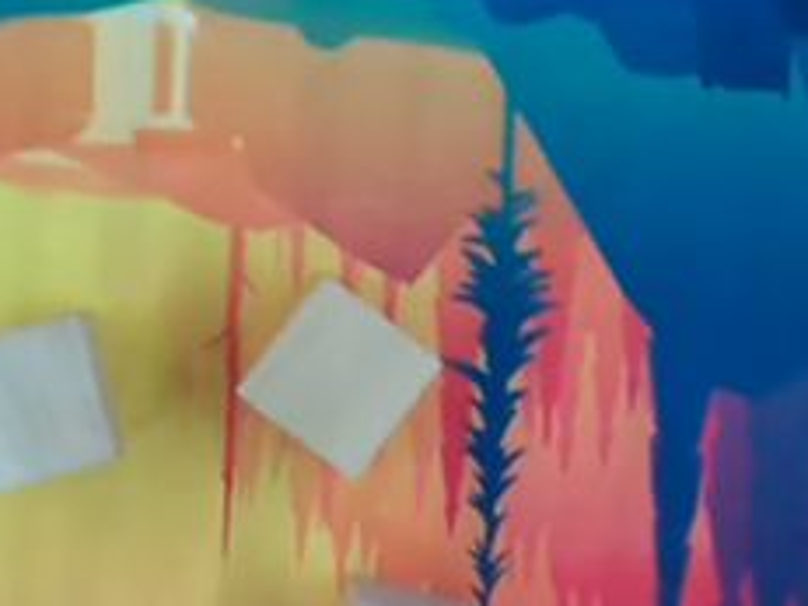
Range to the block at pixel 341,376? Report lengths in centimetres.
31.9 centimetres
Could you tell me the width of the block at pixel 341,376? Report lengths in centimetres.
3.0 centimetres
